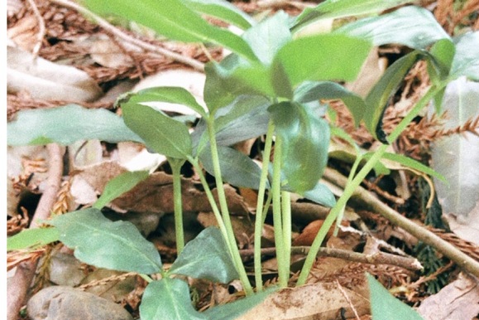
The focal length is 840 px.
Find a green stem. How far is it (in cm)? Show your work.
Position in the image: (358, 181)
Edge pixels: (297, 284), (439, 85)
Apparent span = √((439 - 297)² + (284 - 85)²) = 244 px
Real span ≈ 13.4 cm
Distance = focal length × real span / apparent span = 840 × 13.4 / 244 = 46.1 cm
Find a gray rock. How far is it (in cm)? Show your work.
Position in the image: (74, 314)
Edge pixels: (27, 311), (131, 318)
Apparent span = √((131 - 27)² + (318 - 311)²) = 104 px
Real span ≈ 6.1 cm
Distance = focal length × real span / apparent span = 840 × 6.1 / 104 = 49.3 cm
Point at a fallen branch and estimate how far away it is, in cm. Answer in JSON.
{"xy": [428, 238], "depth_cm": 54.3}
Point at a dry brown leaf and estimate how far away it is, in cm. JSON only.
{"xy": [301, 311], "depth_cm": 47.1}
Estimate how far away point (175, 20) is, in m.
0.378
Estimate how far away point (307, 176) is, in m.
0.398
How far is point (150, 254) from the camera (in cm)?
44.4
